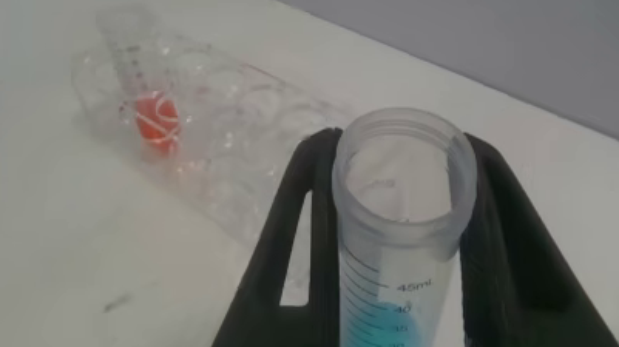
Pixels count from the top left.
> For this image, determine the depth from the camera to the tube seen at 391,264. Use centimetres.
~10.2 cm
